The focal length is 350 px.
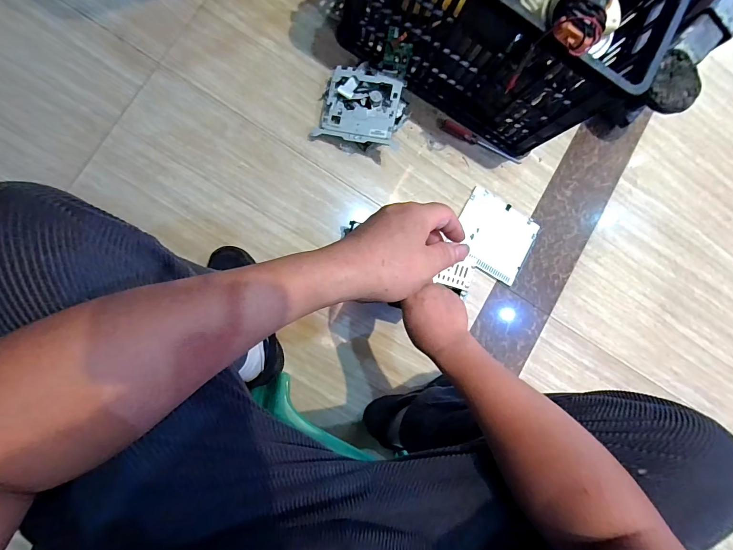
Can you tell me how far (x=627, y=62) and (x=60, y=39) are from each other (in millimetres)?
1035

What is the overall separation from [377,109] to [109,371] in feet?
2.179

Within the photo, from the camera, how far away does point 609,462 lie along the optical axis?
312 millimetres

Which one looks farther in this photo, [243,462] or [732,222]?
[732,222]

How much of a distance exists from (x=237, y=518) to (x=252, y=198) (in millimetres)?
559

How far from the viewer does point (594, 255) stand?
0.813 m

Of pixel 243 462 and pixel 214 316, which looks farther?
pixel 243 462

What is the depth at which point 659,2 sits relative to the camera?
1.914 feet

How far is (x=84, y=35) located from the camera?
67.2cm

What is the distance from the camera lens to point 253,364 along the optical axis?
0.567 m

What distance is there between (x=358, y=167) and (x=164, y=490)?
2.046 ft

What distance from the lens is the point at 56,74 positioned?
0.662 m

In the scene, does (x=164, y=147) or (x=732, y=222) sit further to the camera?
(x=732, y=222)

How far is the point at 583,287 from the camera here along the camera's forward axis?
2.650 feet

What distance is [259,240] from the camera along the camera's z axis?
0.691m

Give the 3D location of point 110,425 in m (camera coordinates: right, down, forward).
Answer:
(-0.139, 0.082, 0.188)

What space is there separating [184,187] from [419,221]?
59.2 cm

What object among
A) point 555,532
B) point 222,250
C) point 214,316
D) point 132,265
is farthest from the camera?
point 222,250

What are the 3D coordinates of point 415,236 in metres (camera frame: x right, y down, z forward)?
(0.036, -0.029, 0.256)

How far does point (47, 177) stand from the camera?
2.138 feet

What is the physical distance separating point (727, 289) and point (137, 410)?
4.130 feet

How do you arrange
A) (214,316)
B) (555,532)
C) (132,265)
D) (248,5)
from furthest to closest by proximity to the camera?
(248,5) > (555,532) > (132,265) > (214,316)

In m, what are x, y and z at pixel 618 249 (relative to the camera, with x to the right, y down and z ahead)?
(0.608, -0.061, 0.834)
